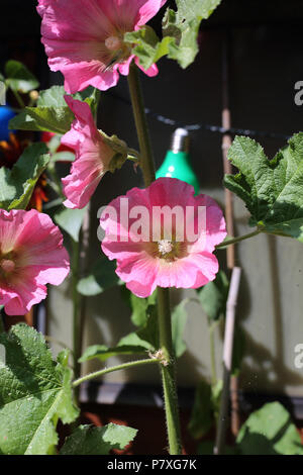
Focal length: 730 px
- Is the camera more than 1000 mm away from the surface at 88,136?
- Nope.
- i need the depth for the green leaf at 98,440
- 608 mm.
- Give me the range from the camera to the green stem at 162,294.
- 619 mm.
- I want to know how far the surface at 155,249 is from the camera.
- 592 mm.
